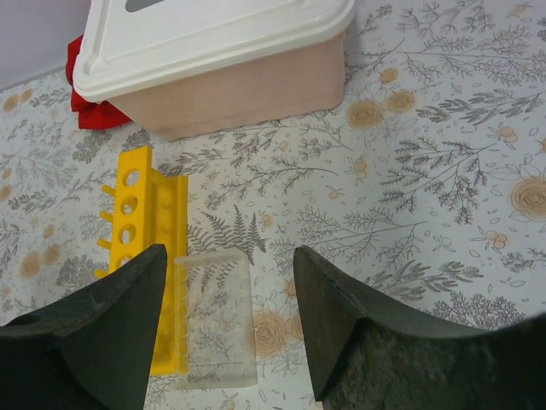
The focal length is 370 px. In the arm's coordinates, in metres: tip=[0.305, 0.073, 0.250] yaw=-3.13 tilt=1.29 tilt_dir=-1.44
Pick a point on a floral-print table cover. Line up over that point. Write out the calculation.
Floral-print table cover: at (425, 181)
Where the gripper would land: (328, 318)
Offset right in the picture ≈ 0.109 m
Offset up in the picture ≈ 0.127 m
Picture right, in the arm's axes = (cos(yaw), sin(yaw)) = (cos(-3.13), sin(-3.13)) = (-1.000, -0.012)
Picture up, in the arm's axes = (-sin(yaw), cos(yaw)) = (0.012, -1.000)
Move = offset right × picture right + offset up × picture up = 0.109 × (-1.000, -0.012) + 0.127 × (0.012, -1.000) = (-0.107, -0.128) m
New position = tip + move = (0.305, 0.073) + (-0.107, -0.128) = (0.198, -0.055) m
Distance to move = √((-0.107)² + (-0.128)²) = 0.167 m
Lined up to begin with (within 0.02 m)? 0.167 ≥ 0.02, so no
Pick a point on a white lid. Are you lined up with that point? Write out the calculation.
White lid: at (151, 46)
Where the gripper would land: (328, 318)
Offset right in the picture ≈ -0.119 m
Offset up in the picture ≈ 0.245 m
Picture right, in the arm's axes = (cos(yaw), sin(yaw)) = (cos(-3.13), sin(-3.13)) = (-1.000, -0.012)
Picture up, in the arm's axes = (-sin(yaw), cos(yaw)) = (0.012, -1.000)
Move = offset right × picture right + offset up × picture up = -0.119 × (-1.000, -0.012) + 0.245 × (0.012, -1.000) = (0.122, -0.244) m
New position = tip + move = (0.305, 0.073) + (0.122, -0.244) = (0.427, -0.171) m
Distance to move = √(0.122² + (-0.244)²) = 0.273 m
Lined up (within 0.02 m)? 0.273 ≥ 0.02, so no
